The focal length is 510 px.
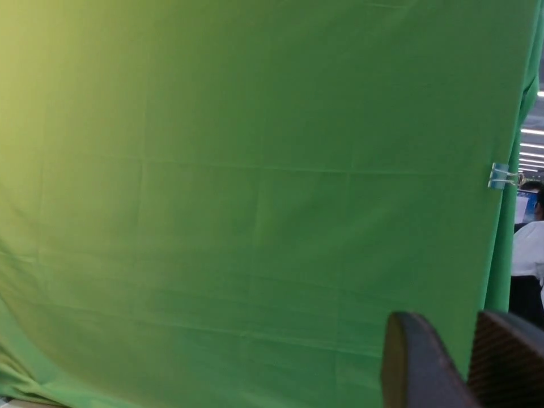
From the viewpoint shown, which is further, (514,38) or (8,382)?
(8,382)

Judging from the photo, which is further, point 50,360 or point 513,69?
point 50,360

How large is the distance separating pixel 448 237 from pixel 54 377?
687mm

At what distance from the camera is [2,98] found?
921 millimetres

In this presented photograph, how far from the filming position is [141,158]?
824 millimetres

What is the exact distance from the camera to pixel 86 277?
0.861 metres

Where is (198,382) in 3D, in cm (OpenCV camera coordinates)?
(-11.5, 28.0, 80.0)

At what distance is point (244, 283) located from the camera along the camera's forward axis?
2.527 feet

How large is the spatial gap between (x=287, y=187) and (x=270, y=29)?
0.759ft

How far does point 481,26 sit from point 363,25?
0.150 metres

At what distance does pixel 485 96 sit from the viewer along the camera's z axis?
0.662 metres

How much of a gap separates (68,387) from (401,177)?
650mm

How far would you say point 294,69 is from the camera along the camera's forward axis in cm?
74.2

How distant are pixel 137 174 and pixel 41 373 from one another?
0.385 m

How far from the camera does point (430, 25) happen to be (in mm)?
686

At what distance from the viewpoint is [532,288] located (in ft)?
6.788

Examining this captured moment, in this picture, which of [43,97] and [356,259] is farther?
[43,97]

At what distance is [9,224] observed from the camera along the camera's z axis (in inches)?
36.03

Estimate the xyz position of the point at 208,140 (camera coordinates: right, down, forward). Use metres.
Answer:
(-0.098, -0.097, 0.787)

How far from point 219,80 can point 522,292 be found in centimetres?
177.9

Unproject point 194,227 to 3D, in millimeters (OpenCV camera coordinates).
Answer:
(-120, 37, 795)
